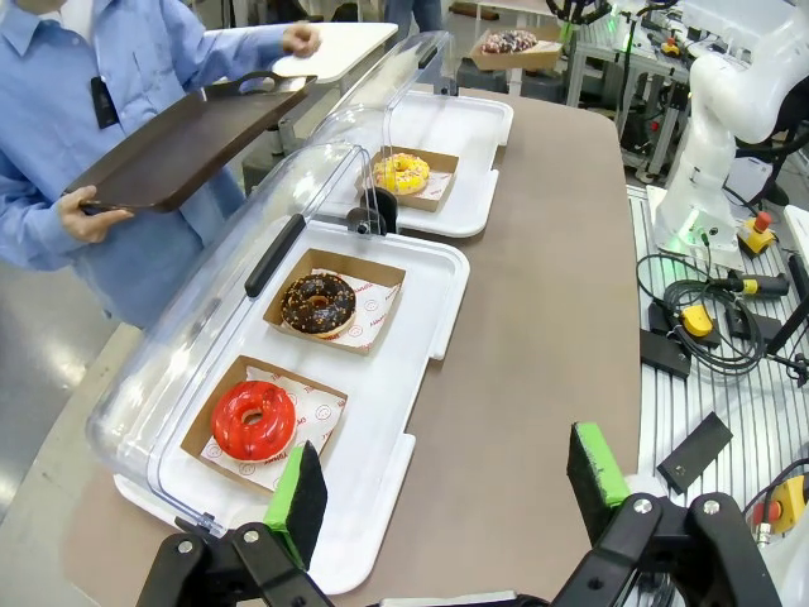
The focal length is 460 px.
the chocolate donut located at <319, 306> aperture needed:
9 cm
depth at the shirt located at <156, 53>:
56 cm
depth to the red donut located at <254, 416>:
46 cm
